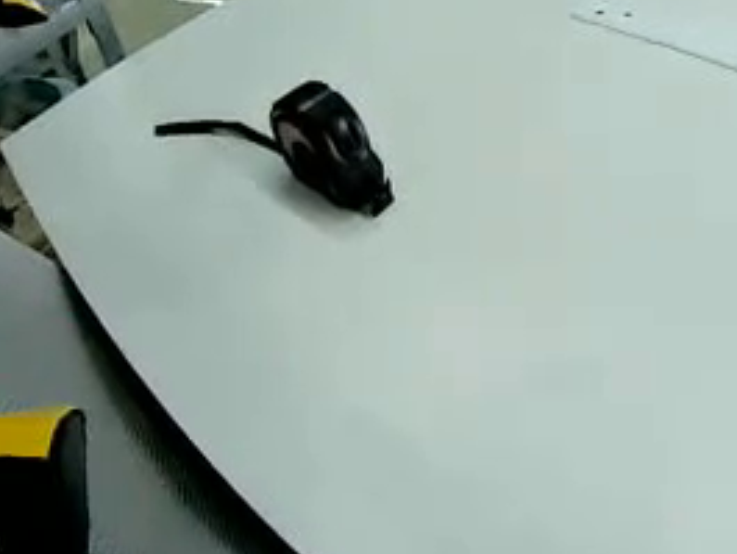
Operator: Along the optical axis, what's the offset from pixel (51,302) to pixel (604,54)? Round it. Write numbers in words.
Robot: twelve centimetres
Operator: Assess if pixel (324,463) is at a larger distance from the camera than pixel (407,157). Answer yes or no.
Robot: no
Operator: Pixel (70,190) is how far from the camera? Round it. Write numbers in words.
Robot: fifty-four centimetres
